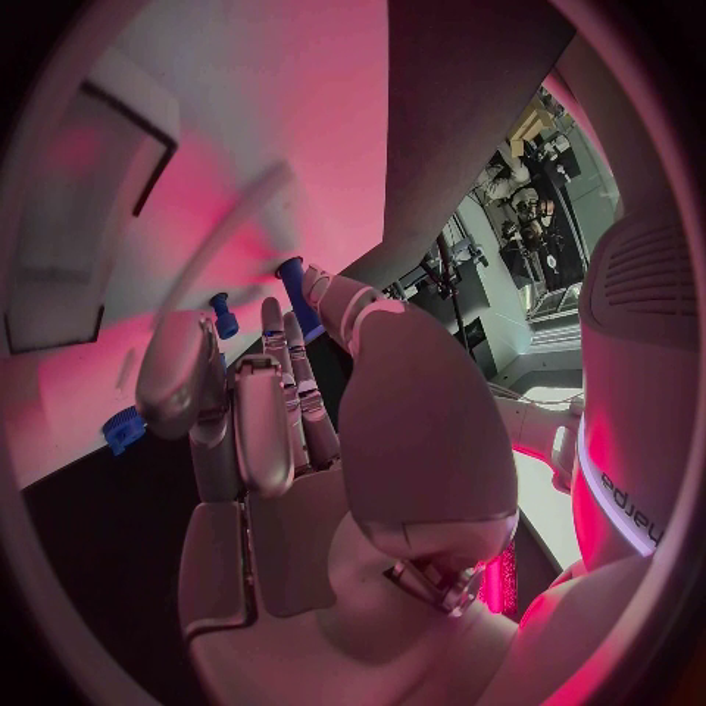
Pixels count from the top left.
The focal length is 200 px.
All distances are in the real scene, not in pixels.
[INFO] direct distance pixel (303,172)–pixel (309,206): 1.9 cm
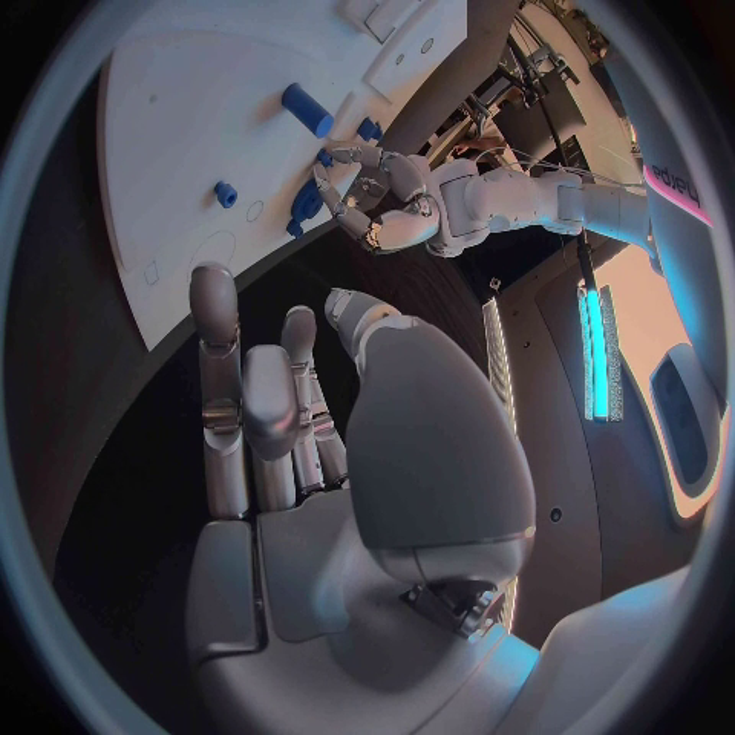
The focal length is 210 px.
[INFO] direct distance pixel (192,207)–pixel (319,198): 18.9 cm
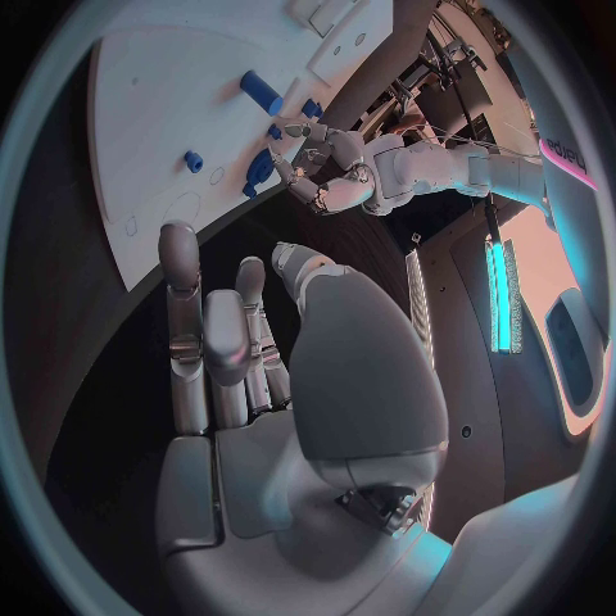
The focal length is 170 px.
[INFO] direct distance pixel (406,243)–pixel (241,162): 320.9 cm
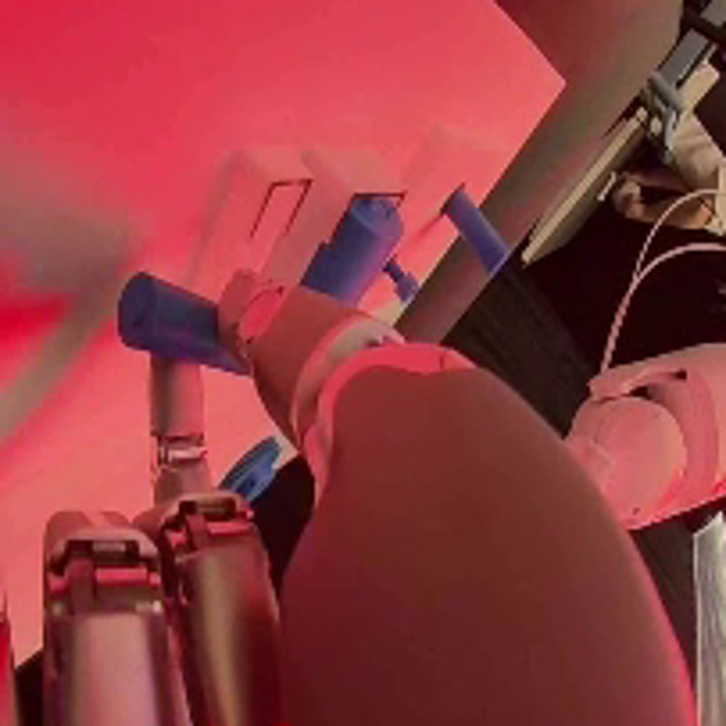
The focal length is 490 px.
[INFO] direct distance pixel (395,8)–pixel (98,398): 13.4 cm
